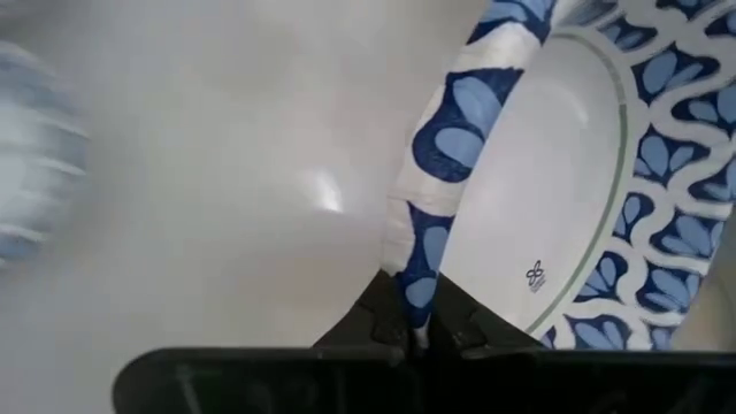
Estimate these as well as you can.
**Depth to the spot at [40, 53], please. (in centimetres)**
29.6cm

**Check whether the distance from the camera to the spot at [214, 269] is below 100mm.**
No

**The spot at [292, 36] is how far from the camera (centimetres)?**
35.0cm

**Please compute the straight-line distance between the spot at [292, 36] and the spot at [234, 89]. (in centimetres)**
7.5cm

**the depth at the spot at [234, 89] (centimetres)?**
34.0cm

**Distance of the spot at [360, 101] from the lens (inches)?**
15.0in

